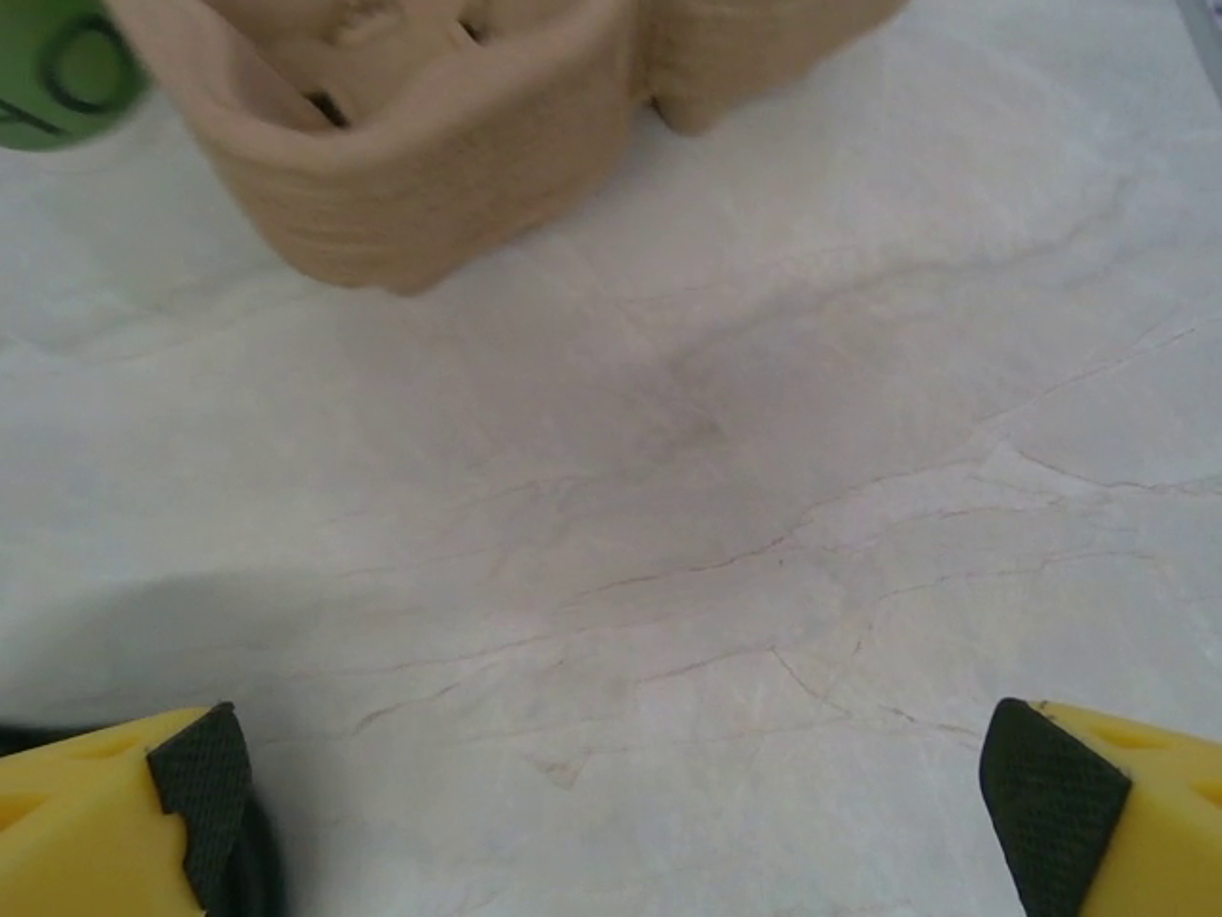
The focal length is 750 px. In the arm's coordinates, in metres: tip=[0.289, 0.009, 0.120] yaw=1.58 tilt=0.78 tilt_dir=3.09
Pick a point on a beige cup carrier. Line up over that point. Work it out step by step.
Beige cup carrier: pixel (422, 134)
Spot straight below the gripper: (591, 726)
Offset right in the image ≈ -0.035 m
Offset up in the image ≈ 0.111 m
Image right, in the arm's axes = (cos(yaw), sin(yaw)) = (cos(1.58), sin(1.58)) = (-0.009, 1.000)
Image up, in the arm's axes = (-sin(yaw), cos(yaw)) = (-1.000, -0.009)
Move = offset right * image right + offset up * image up = -0.035 * (-0.009, 1.000) + 0.111 * (-1.000, -0.009) = (-0.111, -0.036) m
Target = tip + move = (0.289, 0.009) + (-0.111, -0.036) = (0.178, -0.027) m
Length of the move = sqrt((-0.111)^2 + (-0.036)^2) = 0.117 m
Lined up before moving (within 0.02 m)? 0.117 >= 0.02, so no
